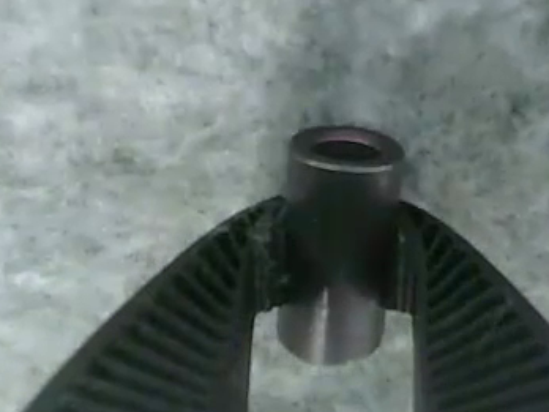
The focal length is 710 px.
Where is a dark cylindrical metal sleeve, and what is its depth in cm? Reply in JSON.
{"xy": [341, 220], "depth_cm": 10.8}
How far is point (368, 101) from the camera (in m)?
0.121
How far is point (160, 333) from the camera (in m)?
0.092
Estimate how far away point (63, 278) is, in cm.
13.1
